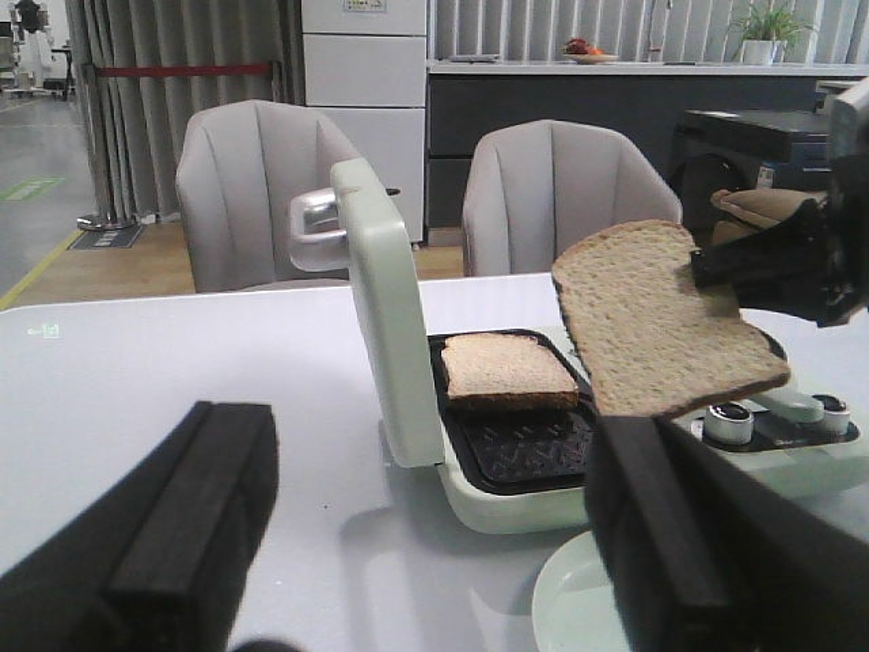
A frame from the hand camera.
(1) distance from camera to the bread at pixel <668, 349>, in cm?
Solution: 39.3 centimeters.
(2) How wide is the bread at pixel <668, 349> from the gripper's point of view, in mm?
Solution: 98 millimeters.
